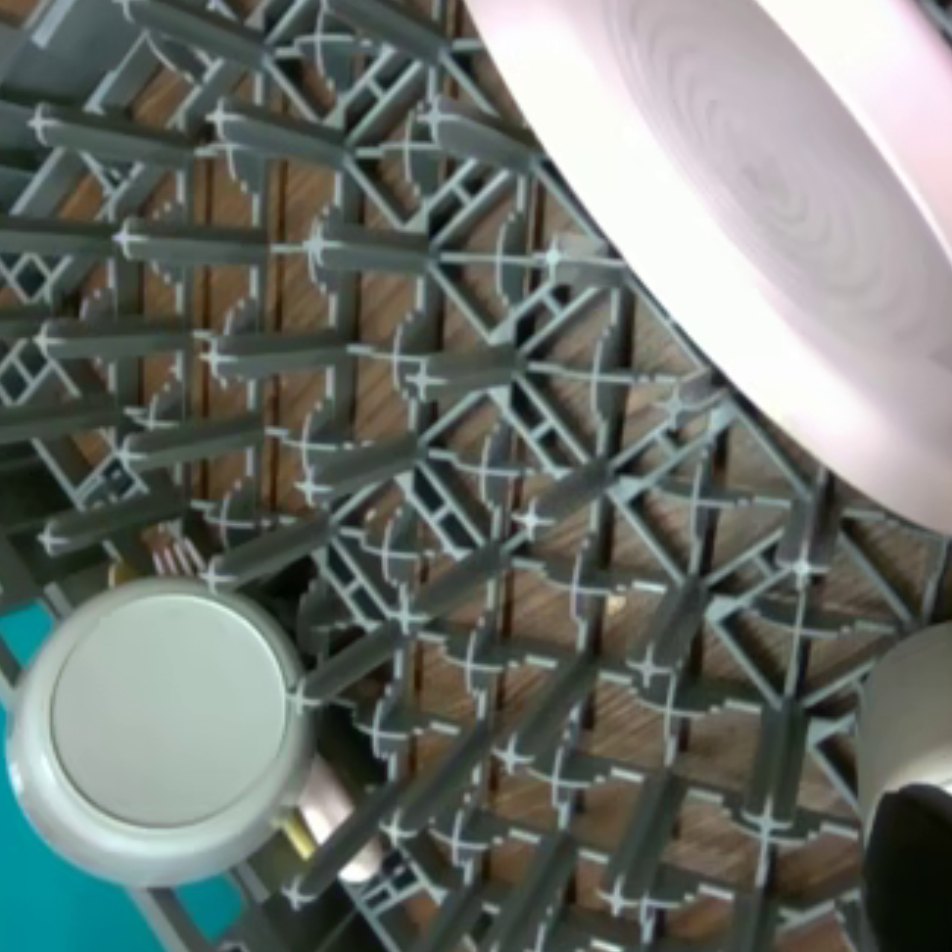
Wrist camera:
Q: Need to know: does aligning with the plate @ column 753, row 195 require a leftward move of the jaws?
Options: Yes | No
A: No
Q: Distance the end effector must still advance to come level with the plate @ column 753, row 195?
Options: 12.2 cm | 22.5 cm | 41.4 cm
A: 22.5 cm
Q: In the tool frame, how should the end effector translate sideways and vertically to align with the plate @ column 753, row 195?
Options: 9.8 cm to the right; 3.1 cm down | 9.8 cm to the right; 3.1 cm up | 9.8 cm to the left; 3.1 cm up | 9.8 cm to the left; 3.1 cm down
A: 9.8 cm to the right; 3.1 cm up
